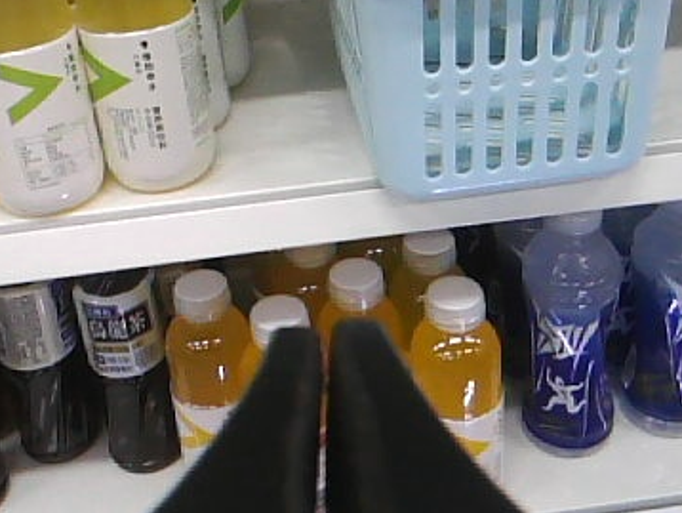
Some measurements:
> Depth reading at the basket seen at (x=500, y=79)? Reply in plain English. Answer "skip" if you can't see it.
The estimated depth of the basket seen at (x=500, y=79) from the camera is 47.6 cm.
